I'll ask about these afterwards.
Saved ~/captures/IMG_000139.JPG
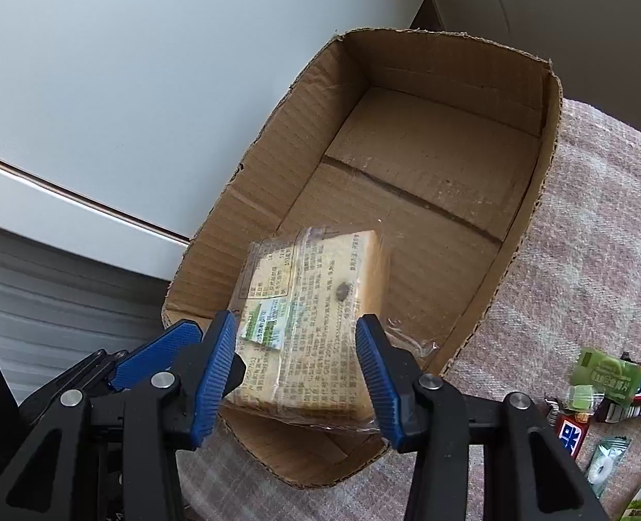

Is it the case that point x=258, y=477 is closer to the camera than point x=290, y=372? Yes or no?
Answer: No.
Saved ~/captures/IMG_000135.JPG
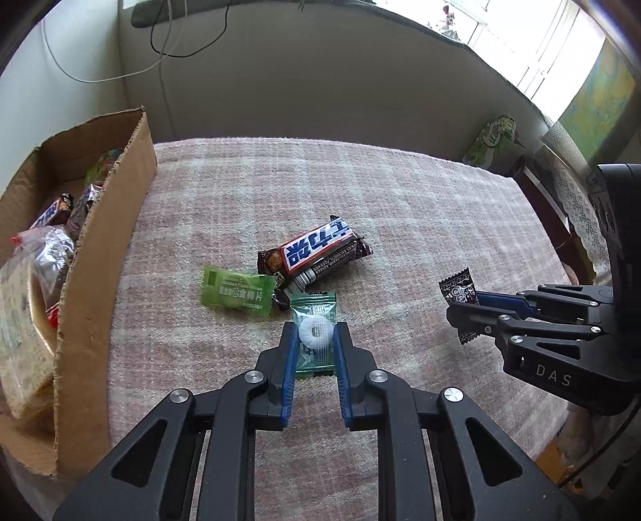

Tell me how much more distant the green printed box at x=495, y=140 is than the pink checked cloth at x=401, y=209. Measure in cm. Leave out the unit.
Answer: 38
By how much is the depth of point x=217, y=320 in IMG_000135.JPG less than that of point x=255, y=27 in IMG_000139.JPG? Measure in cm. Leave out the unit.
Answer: 9
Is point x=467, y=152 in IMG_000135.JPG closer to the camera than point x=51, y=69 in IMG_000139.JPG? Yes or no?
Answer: No.
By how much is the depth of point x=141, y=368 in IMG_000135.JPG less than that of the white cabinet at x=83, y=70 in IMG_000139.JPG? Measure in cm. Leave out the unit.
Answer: 3
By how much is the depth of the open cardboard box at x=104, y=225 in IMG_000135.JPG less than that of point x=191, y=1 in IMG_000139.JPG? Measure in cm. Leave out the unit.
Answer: 7
